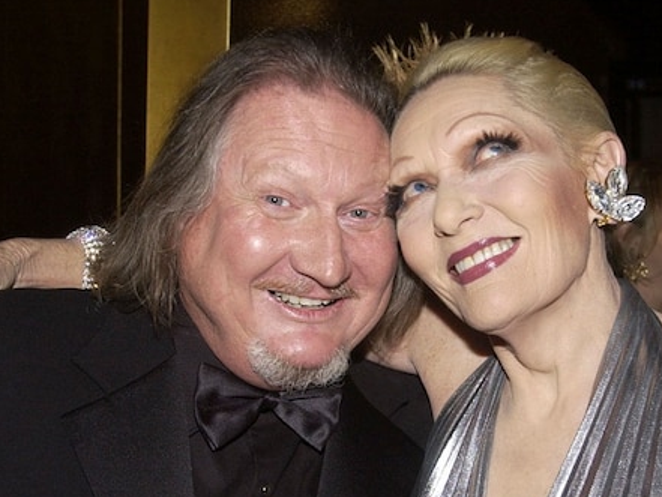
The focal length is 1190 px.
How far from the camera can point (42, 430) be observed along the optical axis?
1.82 meters

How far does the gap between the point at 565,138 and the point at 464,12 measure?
328 centimetres

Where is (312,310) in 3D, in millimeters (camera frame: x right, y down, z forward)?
(-28, 98, 1899)

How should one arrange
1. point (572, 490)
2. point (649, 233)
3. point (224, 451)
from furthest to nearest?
point (649, 233)
point (224, 451)
point (572, 490)

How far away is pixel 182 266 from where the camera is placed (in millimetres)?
1998

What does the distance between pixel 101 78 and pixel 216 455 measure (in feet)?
7.49

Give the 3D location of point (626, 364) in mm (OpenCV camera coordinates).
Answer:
(424, 166, 1678)

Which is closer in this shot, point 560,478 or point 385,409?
point 560,478

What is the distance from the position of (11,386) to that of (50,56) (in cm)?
229

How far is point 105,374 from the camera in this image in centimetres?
189

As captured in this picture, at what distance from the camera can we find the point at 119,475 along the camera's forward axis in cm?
177

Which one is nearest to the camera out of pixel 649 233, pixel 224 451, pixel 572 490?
pixel 572 490

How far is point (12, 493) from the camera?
1.77 m

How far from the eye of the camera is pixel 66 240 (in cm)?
227

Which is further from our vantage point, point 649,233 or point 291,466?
point 649,233

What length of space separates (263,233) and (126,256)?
33cm

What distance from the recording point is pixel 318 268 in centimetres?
186

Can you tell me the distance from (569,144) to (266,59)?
580mm

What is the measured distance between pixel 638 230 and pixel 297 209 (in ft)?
6.92

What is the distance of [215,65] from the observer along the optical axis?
2.10 meters

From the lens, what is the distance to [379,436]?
2.03 m

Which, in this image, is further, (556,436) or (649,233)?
(649,233)

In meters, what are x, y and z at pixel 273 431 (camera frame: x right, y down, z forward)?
(-0.09, 0.31, 1.99)
